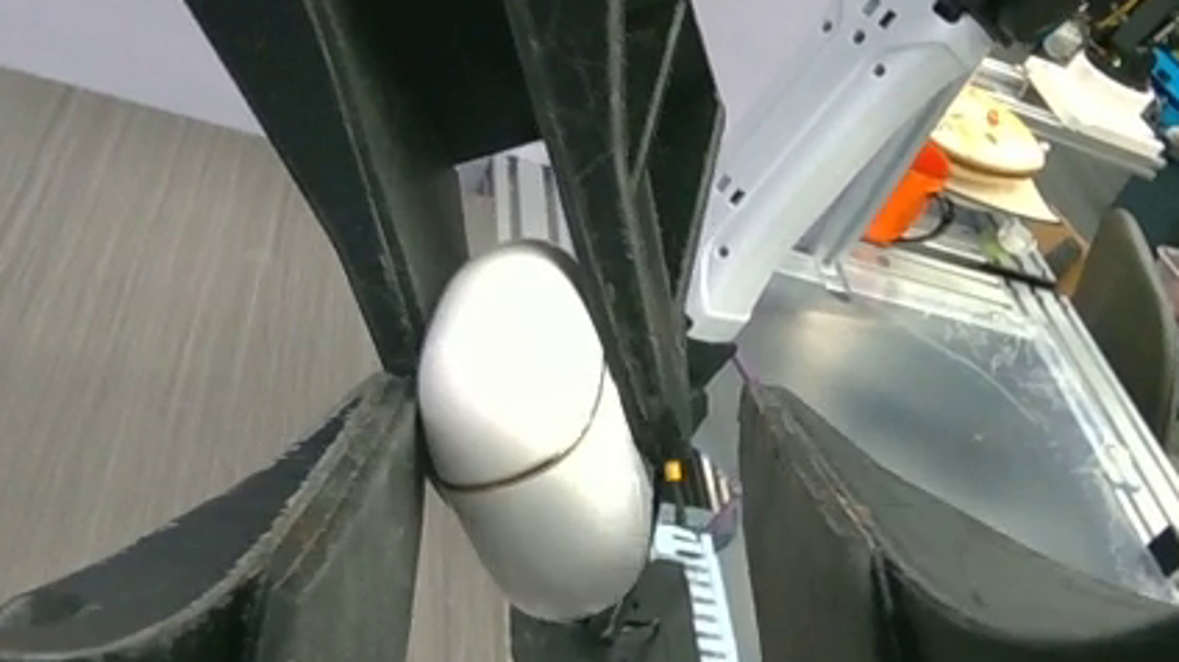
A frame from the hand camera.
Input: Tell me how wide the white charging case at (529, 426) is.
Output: Looks like 2.6 centimetres.
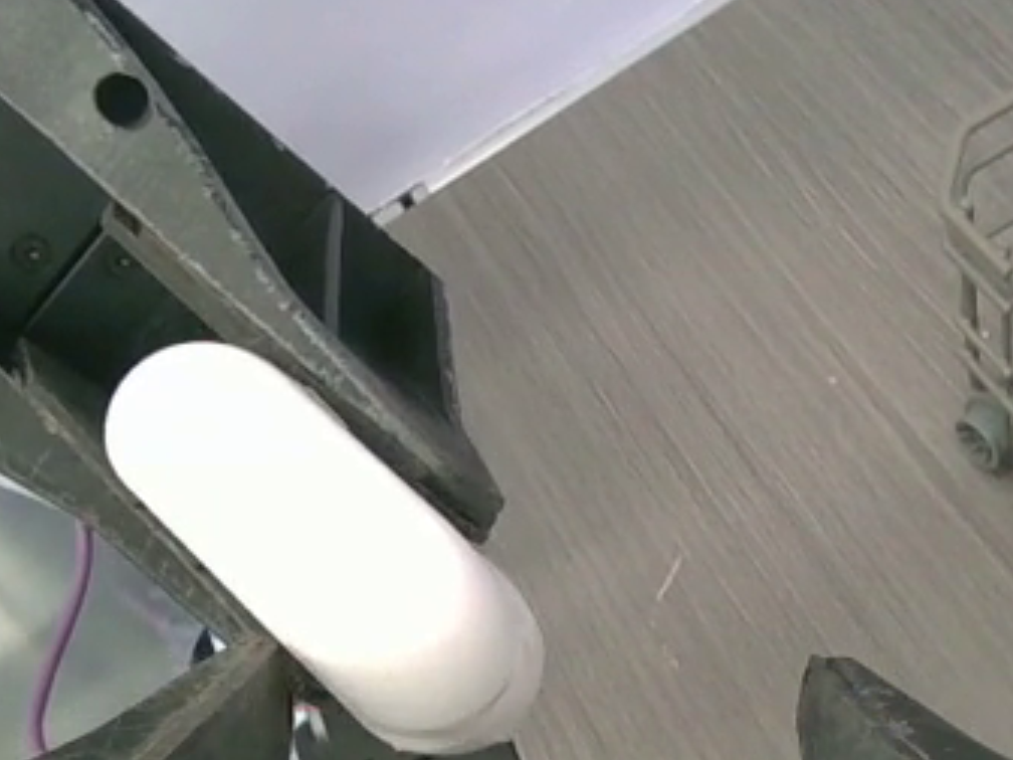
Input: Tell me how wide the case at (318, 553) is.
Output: Looks like 2.5 centimetres.
